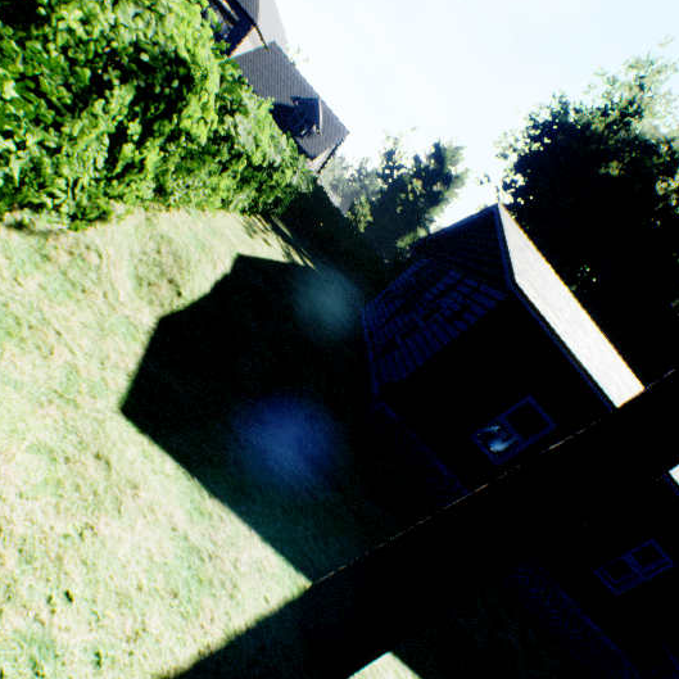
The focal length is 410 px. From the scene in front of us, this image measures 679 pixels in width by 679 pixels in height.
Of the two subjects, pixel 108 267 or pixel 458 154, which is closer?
pixel 108 267

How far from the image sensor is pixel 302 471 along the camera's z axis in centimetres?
640

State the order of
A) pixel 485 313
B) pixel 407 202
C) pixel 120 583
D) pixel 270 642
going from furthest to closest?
pixel 407 202 > pixel 485 313 > pixel 270 642 > pixel 120 583

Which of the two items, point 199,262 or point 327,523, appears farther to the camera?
point 199,262

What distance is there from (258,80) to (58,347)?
39.4m

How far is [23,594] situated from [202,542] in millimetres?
1618

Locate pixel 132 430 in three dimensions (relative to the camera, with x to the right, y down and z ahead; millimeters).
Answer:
(-2180, 963, 4141)

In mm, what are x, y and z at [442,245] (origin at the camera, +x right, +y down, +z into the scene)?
(4081, -3731, 17110)

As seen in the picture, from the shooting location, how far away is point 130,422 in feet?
13.7

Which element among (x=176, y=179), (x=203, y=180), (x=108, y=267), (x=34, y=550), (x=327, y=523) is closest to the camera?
(x=34, y=550)

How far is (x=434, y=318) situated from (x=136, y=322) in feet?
24.2

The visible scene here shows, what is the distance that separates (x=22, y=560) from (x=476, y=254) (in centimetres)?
1237

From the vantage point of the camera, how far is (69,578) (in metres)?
2.69

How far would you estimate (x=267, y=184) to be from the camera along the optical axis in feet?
40.6

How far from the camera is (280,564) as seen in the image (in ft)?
14.8

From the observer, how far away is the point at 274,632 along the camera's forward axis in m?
3.78

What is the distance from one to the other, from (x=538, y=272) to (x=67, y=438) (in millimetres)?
10483

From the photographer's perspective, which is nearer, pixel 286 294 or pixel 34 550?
pixel 34 550

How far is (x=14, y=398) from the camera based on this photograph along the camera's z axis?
3.32 metres

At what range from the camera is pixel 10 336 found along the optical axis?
3732 mm

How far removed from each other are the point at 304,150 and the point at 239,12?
1148 cm

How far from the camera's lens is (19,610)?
2.35 m

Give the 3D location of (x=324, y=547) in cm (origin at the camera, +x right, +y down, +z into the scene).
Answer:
(-22, 283, 543)
